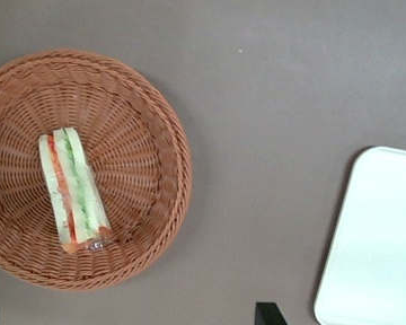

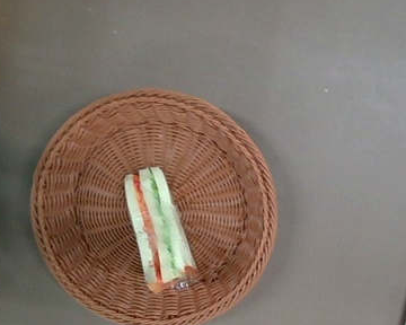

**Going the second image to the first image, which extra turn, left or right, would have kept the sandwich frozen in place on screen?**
left

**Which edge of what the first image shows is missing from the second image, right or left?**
right

